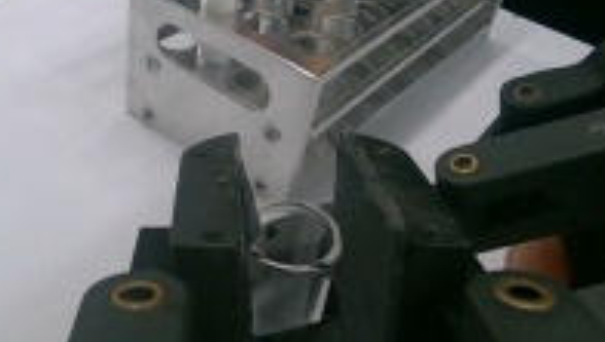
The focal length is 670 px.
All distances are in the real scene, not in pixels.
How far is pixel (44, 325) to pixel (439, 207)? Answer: 19.4 cm
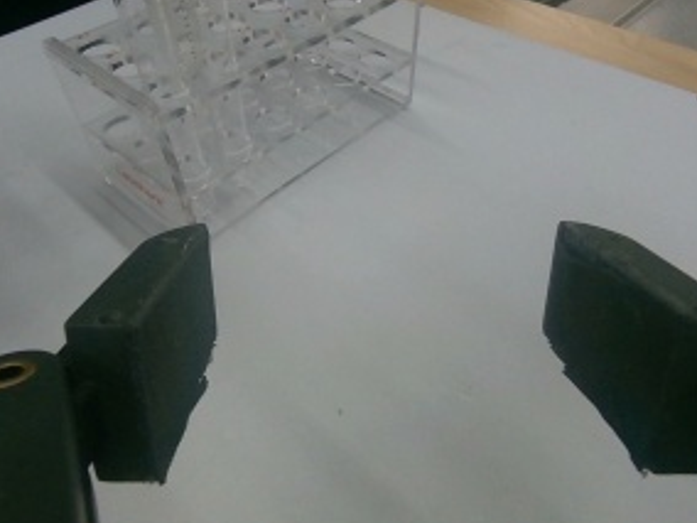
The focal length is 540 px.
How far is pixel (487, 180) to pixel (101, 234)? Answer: 18.6 cm
